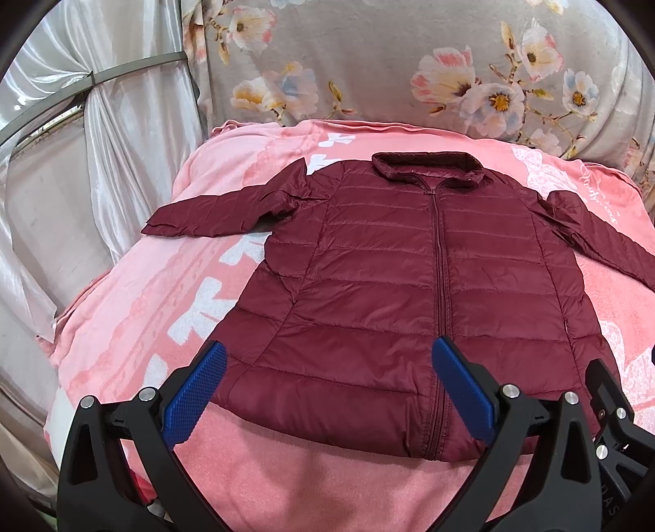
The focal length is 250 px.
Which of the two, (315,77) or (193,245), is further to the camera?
(315,77)

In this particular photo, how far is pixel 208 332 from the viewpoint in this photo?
30.1 cm

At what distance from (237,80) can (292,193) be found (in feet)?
1.64

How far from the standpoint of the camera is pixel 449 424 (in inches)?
6.60

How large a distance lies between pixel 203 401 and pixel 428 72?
73.2 centimetres

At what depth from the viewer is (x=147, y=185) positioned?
20.99 inches

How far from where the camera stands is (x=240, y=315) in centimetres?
29.6

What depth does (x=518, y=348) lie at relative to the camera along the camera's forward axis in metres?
0.20

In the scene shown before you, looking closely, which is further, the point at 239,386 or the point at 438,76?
the point at 438,76

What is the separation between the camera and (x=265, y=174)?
589 mm

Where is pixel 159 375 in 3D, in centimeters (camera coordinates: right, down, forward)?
(-22.4, 14.6, 25.7)

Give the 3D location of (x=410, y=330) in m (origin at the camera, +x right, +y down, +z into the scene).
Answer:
(0.087, 0.068, 0.246)

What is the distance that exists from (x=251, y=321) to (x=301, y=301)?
0.07m

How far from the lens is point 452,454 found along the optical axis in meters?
0.15

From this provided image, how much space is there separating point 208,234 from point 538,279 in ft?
1.86

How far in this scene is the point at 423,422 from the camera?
173 mm

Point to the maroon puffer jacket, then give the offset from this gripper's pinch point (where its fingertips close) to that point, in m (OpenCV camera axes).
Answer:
(409,287), offset (0.099, -0.009, 0.158)

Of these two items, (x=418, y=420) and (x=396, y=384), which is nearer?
(x=418, y=420)
